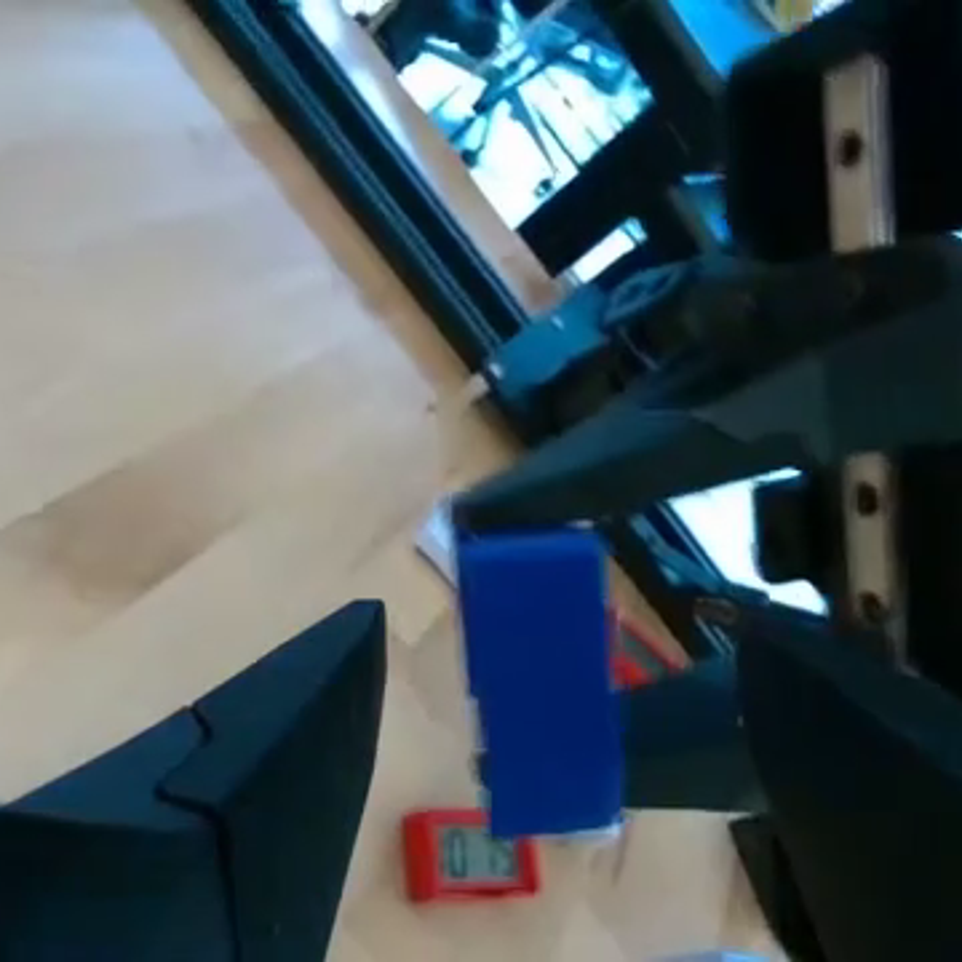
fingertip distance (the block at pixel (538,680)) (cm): 0.5
